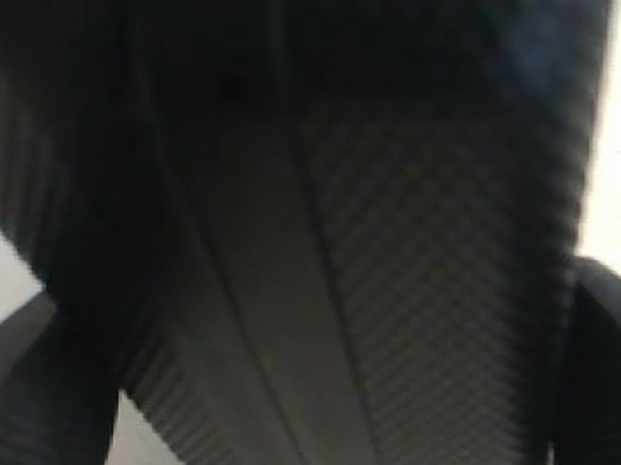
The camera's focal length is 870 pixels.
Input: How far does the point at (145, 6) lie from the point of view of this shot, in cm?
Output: 5.3 cm
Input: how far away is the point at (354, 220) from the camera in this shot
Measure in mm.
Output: 65 mm
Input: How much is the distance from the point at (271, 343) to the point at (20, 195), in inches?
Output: 1.0 in
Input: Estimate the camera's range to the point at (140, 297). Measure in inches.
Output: 3.1 in
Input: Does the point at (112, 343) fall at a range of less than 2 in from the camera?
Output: no
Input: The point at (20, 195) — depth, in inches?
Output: 2.8 in
